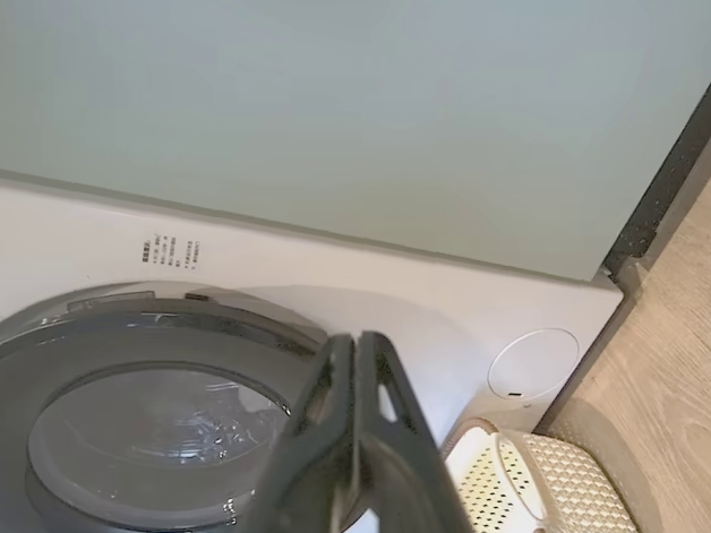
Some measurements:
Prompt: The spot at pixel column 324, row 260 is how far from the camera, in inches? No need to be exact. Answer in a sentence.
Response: The spot at pixel column 324, row 260 lies at roughly 19 inches from the camera.

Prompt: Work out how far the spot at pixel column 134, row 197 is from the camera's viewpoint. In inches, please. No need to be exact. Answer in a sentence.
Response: Measured from the camera, the spot at pixel column 134, row 197 is 17 inches away.

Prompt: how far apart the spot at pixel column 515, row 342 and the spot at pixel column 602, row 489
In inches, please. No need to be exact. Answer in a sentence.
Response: A string stretched from the spot at pixel column 515, row 342 to the spot at pixel column 602, row 489 would measure 7 inches.

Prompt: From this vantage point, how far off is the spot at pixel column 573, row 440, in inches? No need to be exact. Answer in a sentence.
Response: The range from the camera to the spot at pixel column 573, row 440 is 25 inches.

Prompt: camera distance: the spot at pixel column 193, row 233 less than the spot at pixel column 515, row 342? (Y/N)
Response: Y.

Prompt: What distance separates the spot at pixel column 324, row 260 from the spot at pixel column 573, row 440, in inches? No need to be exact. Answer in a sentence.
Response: In the real scene, the spot at pixel column 324, row 260 and the spot at pixel column 573, row 440 are separated by 15 inches, point to point.

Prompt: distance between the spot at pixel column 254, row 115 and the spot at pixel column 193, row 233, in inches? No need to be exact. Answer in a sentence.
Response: The real-world distance between the spot at pixel column 254, row 115 and the spot at pixel column 193, row 233 is approximately 4 inches.

